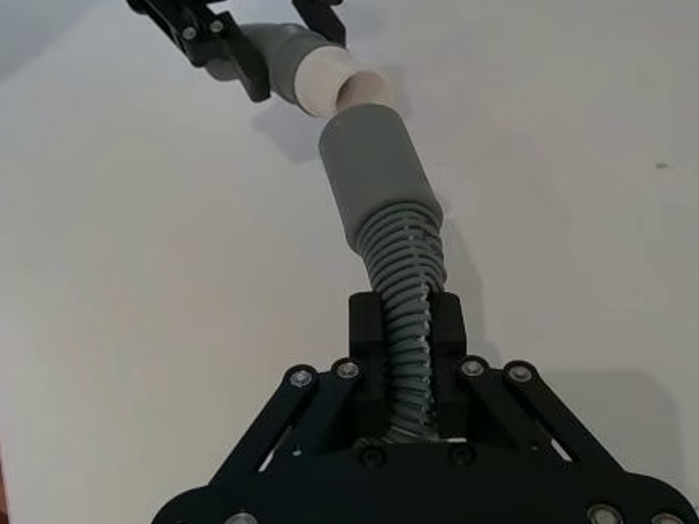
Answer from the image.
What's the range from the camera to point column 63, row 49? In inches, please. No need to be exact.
About 19 inches
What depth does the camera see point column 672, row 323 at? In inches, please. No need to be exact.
About 10 inches
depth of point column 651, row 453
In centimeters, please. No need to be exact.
About 22 centimeters
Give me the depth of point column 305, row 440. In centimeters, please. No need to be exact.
About 14 centimeters
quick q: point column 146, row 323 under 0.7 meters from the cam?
Yes
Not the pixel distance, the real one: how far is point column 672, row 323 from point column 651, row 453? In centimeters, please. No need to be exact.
About 7 centimeters
